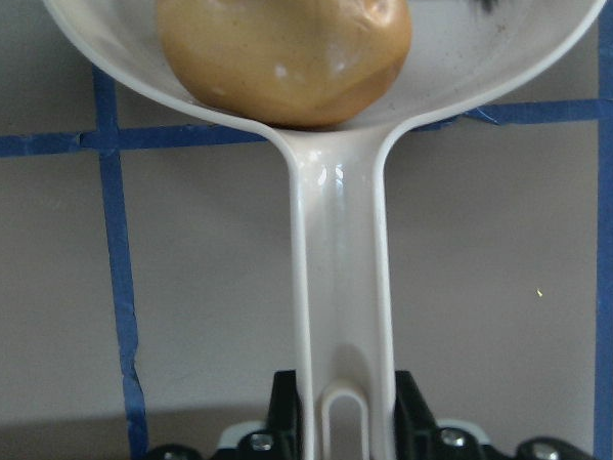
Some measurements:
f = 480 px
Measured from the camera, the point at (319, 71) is 16.1 cm away.
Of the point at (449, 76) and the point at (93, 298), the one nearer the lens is the point at (449, 76).
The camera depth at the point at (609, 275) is 23.6 cm.
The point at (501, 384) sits 24.1 cm from the camera.
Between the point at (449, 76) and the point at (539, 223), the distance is 8.8 cm.
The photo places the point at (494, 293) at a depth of 23.6 cm.
